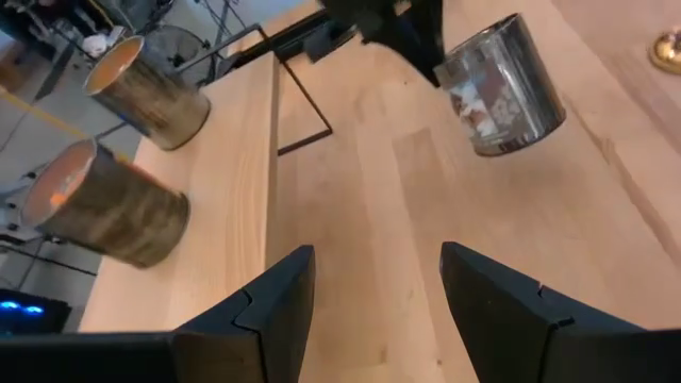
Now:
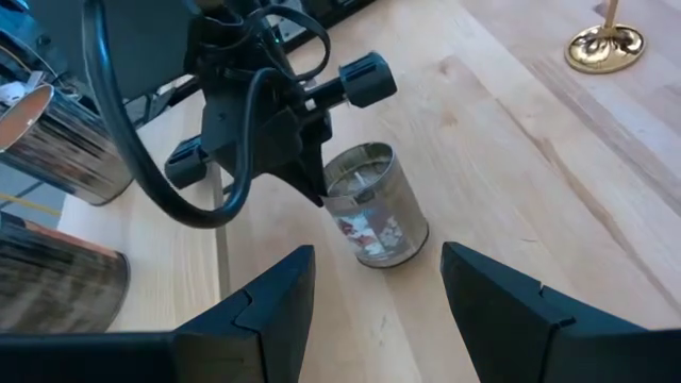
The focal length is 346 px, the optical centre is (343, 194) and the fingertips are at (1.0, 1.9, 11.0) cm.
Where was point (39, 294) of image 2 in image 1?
[120, 215]
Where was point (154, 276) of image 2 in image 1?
[210, 219]
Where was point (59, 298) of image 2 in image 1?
[133, 222]
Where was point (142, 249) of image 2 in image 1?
[202, 194]
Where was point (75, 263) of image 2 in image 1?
[148, 194]
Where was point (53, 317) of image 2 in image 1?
[127, 238]
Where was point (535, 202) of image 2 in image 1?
[584, 201]
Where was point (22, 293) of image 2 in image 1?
[107, 211]
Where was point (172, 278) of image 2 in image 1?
[226, 224]
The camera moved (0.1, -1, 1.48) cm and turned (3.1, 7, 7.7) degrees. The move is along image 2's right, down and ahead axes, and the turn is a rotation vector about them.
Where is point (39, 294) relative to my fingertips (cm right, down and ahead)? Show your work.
Same point in image 1: (120, 215)
Lens distortion: small
Corrected for the turn = (120, 215) rotated by (-3.1, -7, -7.7) degrees = (60, 273)
Parallax in x = 60 - 39 = 21 px
Pixels from centre = 60 - 343 = -283 px
Depth = (focal length * move right - pixels from centre * move ahead) / parallax = (346 * 0.1 - (-283) * 1.48) / 21 = (34.6 - (-418.84)) / 21 = 453.44 / 21 = 21.6 cm
Right of the camera ≈ -19.2 cm
Down from the camera ≈ 6.3 cm
Offset = (right, down, depth) - fingertips = (-19.2, 6.3, 21.6) - (1.0, 1.9, 11.0) = (-20.2, 4.4, 10.6) cm
Between the fingers? no
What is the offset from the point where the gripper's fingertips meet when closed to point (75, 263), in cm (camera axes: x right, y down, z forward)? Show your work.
Same point in image 1: (148, 194)
Lens distortion: small
Corrected for the turn = (148, 194) rotated by (-3.1, -7, -7.7) degrees = (90, 245)
Parallax in y = 245 - 263 = -18 px
Pixels from centre = 245 - 194 = 51 px
Depth = (focal length * move down - pixels from centre * move ahead) / parallax = (346 * (-1) - 51 * 1.48) / (-18) = (-346 - 75.48) / (-18) = -421.48 / (-18) = 23.4 cm
Right of the camera ≈ -18.4 cm
Down from the camera ≈ 4.7 cm
Offset = (right, down, depth) - fingertips = (-18.4, 4.7, 23.4) - (1.0, 1.9, 11.0) = (-19.4, 2.8, 12.4) cm
Between the fingers? no
